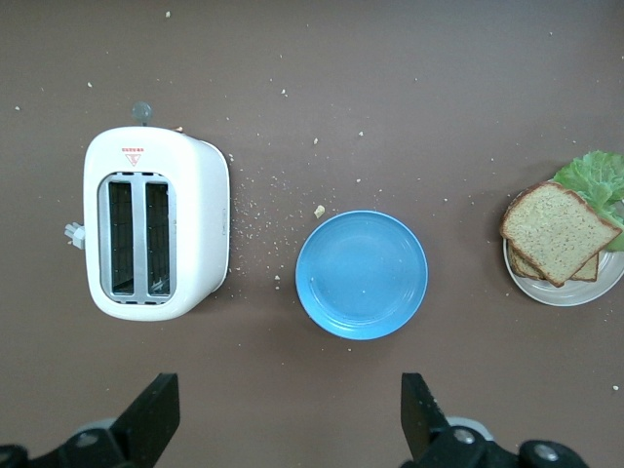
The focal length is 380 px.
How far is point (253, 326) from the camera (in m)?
0.60
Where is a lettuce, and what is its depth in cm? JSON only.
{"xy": [595, 175], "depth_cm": 52.1}
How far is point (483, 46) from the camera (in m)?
0.55
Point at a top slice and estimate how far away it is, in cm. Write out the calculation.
Pixel: (549, 224)
Edge pixels: (525, 258), (583, 200)
Span in the image = sqrt((583 - 525)**2 + (258 - 200)**2) = 82 px
Actual span ~ 10.9 cm
Distance = focal length * actual span / span in the image = 380 * 10.9 / 82 = 50.5 cm
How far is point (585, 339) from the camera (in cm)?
60.5
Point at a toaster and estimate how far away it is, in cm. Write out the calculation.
Pixel: (152, 238)
Edge pixels: (147, 127), (147, 320)
Span in the image = 320 - 127 = 193 px
Actual span ~ 21.6 cm
Distance = focal length * actual span / span in the image = 380 * 21.6 / 193 = 42.5 cm
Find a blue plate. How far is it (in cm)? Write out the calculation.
Pixel: (361, 275)
Edge pixels: (295, 274), (427, 274)
Span in the image = 427 - 295 = 132 px
Actual span ~ 19.9 cm
Distance = focal length * actual span / span in the image = 380 * 19.9 / 132 = 57.3 cm
